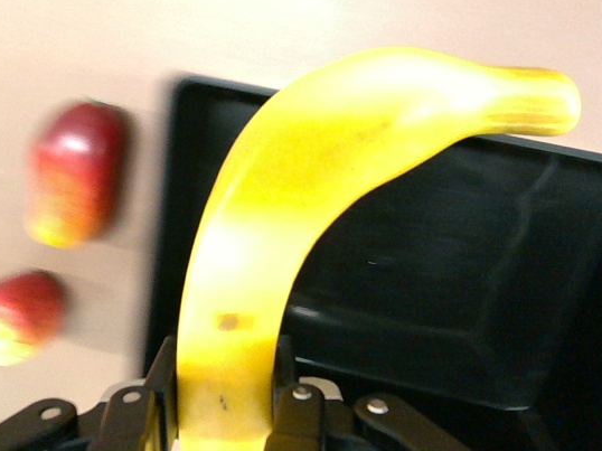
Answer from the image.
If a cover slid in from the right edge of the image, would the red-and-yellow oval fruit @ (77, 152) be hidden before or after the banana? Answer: after
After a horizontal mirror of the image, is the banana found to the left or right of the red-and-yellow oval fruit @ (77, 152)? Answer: left
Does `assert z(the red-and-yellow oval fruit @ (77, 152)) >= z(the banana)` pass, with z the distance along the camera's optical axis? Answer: yes
